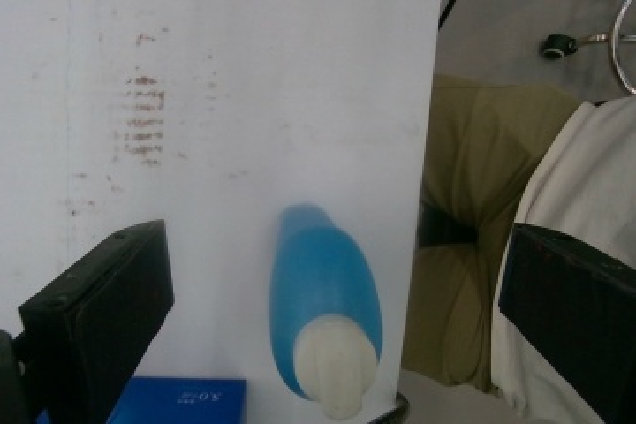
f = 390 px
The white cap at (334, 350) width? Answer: about 3.1 centimeters
